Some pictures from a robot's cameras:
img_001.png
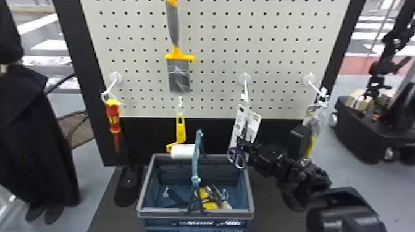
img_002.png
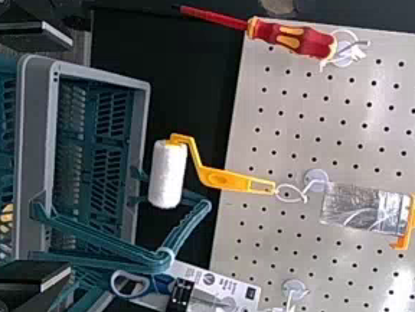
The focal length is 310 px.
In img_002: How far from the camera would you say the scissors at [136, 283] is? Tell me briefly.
Roughly 43.8 cm from the viewpoint.
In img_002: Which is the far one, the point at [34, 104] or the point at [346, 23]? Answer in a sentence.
The point at [346, 23] is the farther one.
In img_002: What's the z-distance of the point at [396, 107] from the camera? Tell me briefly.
Looks like 41.0 cm.
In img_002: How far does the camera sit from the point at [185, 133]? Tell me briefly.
Looks like 51.3 cm.
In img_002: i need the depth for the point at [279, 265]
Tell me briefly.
Somewhere near 47.5 cm.
